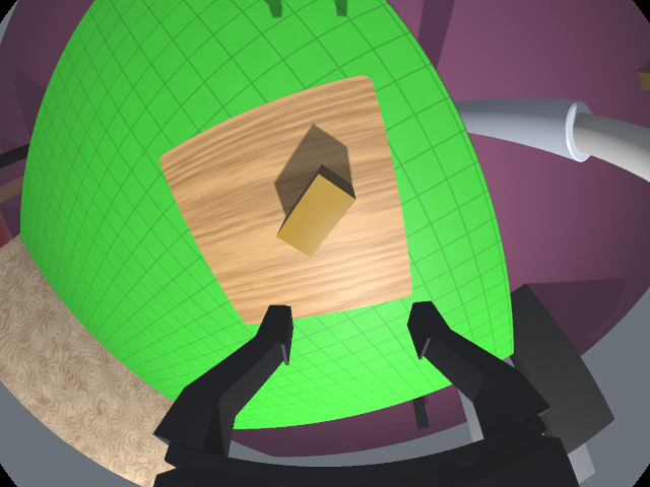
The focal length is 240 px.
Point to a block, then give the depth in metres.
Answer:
(317, 211), 0.228 metres

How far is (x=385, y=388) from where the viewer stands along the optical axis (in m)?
0.474

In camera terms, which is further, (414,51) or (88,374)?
(88,374)

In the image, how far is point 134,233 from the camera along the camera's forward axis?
310mm

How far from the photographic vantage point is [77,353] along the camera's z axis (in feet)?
1.403

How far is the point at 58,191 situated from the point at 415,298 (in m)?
0.706

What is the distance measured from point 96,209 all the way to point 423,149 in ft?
1.671

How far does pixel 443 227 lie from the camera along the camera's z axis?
285mm

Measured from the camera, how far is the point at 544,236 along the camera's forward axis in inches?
47.70

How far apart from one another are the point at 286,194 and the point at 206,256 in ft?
0.503

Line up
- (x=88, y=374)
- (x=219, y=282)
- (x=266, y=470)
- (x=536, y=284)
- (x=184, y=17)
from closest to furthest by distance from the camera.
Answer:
(x=266, y=470)
(x=184, y=17)
(x=219, y=282)
(x=88, y=374)
(x=536, y=284)

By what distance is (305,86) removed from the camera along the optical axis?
0.710ft

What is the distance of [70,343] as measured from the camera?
1.376ft

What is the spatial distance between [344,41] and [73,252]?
64.9 cm

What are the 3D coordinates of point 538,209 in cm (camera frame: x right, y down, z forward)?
(136.2, -21.7, 112.7)

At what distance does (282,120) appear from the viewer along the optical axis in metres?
0.234

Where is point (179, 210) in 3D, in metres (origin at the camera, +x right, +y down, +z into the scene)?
(-0.198, -0.045, 0.289)

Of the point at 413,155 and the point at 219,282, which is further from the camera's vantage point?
the point at 219,282
